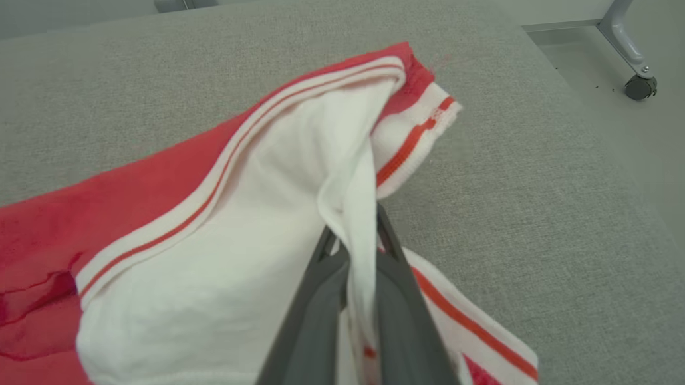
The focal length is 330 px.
Please tell me the depth of the spot at pixel [16, 375] as seen from the camera. -> I'd estimate 14.7 centimetres.
Say the depth of the spot at pixel [659, 24]. -> Approximately 91.6 centimetres.
The spot at pixel [678, 123] vs the spot at pixel [55, 158]: is the first one nearer the camera? -> No
how far is the spot at pixel [171, 104] from the spot at pixel [95, 171] in real life -> Just about 7.2 centimetres.
Say how far the spot at pixel [659, 24] is from the spot at pixel [678, 123]. -> I'd say 39.8 centimetres.
Need depth of the spot at pixel [95, 171] from the camera. -> The depth is 21.7 centimetres.
